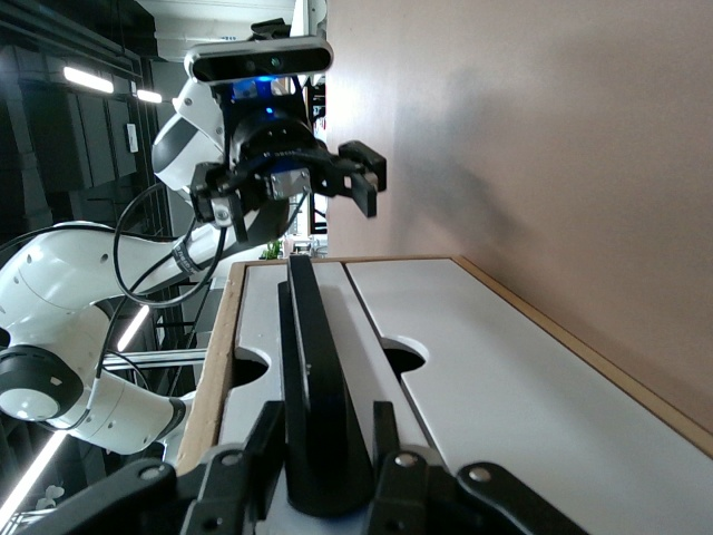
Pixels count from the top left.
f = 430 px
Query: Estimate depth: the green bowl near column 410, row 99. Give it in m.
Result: not found
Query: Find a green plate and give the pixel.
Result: no green plate in this image
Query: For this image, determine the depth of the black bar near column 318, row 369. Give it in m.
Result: 0.153 m
